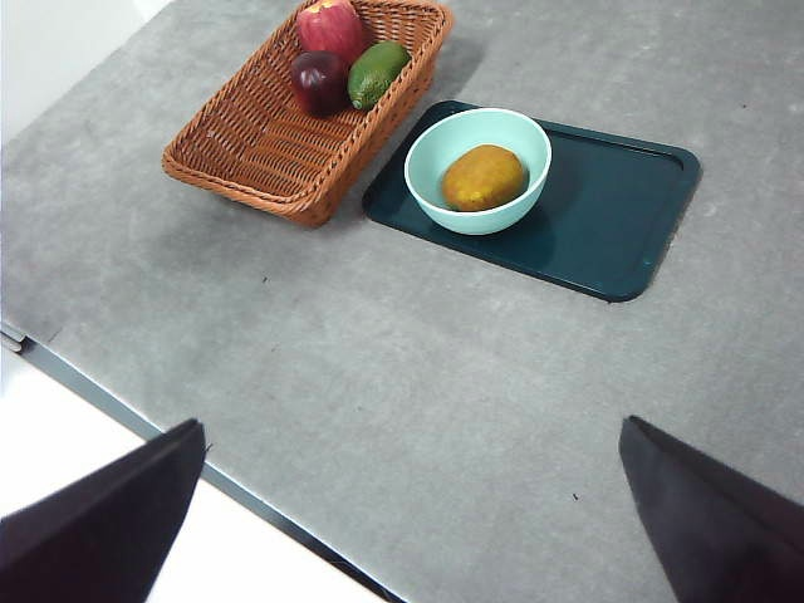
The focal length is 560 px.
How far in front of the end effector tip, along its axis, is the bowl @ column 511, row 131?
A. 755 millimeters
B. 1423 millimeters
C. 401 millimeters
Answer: C
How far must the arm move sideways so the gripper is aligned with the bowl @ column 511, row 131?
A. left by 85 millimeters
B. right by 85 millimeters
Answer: B
